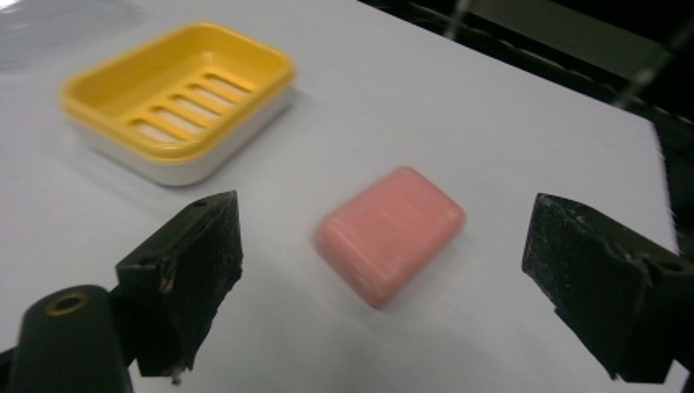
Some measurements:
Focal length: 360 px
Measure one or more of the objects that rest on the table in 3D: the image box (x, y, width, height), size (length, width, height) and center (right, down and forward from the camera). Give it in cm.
- pink soap bar: [316, 167, 149, 141]; [7.4, 5.1, 3.1]; [2.4, 2.3, 20.2] cm

